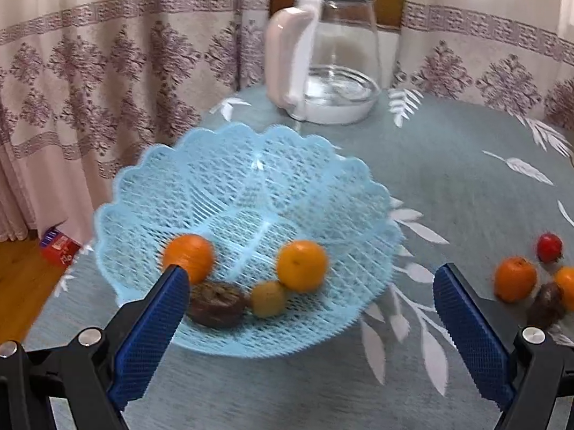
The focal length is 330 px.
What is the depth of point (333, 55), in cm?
44.2
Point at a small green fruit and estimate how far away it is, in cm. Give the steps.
Location: (268, 298)
Endpoints: (249, 303), (287, 295)
Span in pixels = √((287 - 249)² + (303 - 295)²) = 39 px
True span ≈ 2.5 cm
Depth = focal length × true span / span in pixels = 330 × 2.5 / 39 = 21.2 cm
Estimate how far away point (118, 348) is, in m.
0.06
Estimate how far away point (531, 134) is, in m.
0.48
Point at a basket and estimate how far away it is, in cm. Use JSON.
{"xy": [248, 171], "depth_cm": 30.8}
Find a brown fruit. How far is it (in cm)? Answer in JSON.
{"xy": [217, 302], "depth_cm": 19.0}
